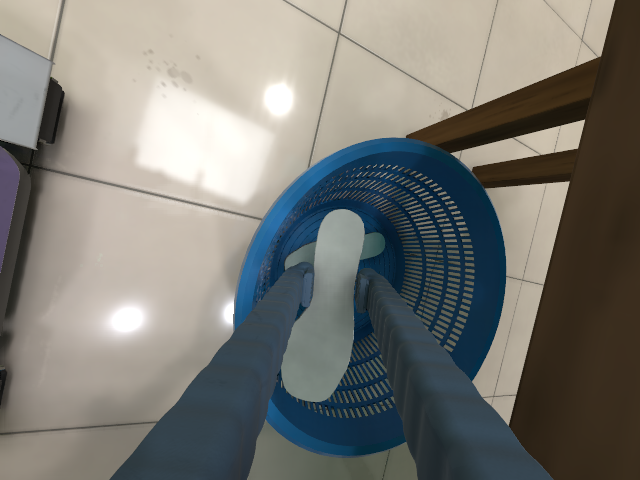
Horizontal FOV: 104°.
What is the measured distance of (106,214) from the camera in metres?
0.392

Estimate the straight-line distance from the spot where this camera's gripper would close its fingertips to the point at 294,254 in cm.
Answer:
21.9

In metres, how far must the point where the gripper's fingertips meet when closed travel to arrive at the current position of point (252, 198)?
0.265

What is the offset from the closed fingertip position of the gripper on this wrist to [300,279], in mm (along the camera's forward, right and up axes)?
(-44, -37, 15)

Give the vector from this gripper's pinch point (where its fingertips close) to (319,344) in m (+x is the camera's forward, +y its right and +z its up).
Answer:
(0.011, -0.018, -0.075)

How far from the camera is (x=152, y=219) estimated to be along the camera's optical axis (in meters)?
0.416

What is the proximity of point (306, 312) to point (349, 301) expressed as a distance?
2.15 inches

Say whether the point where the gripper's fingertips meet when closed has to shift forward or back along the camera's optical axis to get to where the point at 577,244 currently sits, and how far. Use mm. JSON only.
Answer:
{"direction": "back", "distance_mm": 179}

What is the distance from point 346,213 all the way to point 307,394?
0.232m

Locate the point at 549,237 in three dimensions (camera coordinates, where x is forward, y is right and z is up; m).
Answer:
(0.858, 0.793, 0.009)

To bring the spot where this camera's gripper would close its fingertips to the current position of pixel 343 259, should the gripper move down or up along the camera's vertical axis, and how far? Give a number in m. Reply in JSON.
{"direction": "up", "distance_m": 0.031}

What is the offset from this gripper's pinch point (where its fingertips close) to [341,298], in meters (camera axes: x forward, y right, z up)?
(0.005, 0.009, -0.016)

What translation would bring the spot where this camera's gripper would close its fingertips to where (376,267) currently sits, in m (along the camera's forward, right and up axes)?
(0.296, 0.117, -0.011)

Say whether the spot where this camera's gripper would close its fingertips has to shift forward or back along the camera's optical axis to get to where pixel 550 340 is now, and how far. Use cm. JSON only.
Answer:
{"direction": "back", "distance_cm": 17.7}

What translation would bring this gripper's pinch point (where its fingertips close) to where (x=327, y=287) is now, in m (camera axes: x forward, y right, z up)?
(0.005, -0.008, -0.003)

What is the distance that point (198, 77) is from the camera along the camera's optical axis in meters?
0.419

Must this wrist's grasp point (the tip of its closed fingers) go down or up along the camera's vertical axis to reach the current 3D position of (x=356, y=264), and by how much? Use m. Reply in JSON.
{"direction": "up", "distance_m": 0.025}

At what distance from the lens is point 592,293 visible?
0.111m

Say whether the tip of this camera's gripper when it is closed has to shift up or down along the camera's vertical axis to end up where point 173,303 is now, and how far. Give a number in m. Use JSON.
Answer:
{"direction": "down", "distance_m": 0.058}

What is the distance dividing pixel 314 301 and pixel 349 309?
4.4cm
